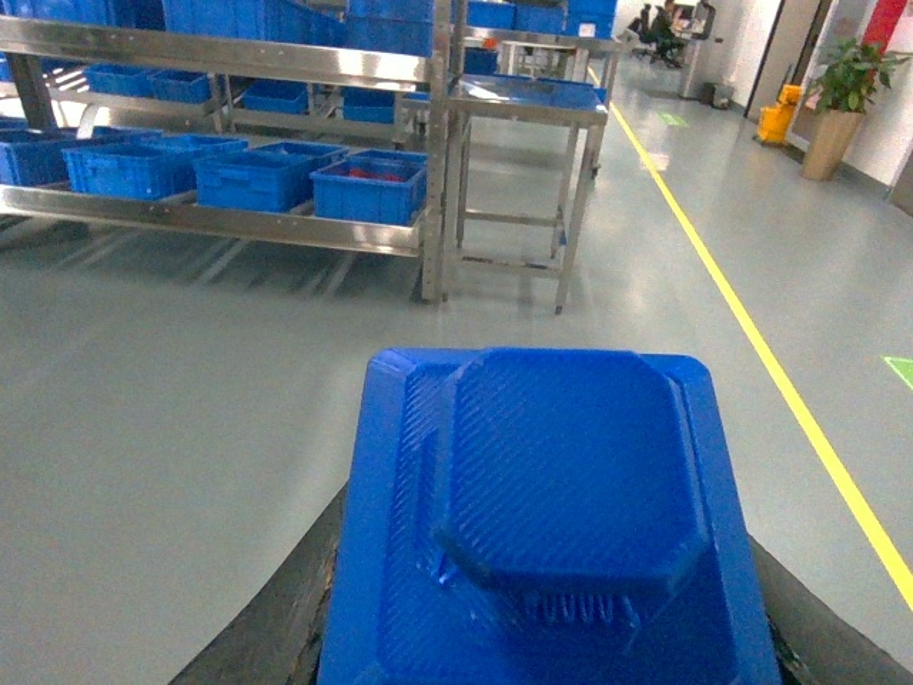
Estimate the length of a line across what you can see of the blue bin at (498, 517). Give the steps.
True span: about 4.6 cm
Edges: (344, 517), (742, 517)
Span in pixels = 742 - 344 = 398 px
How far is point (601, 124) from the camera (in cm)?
192.7
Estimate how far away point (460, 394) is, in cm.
6.8
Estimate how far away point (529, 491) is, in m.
0.063
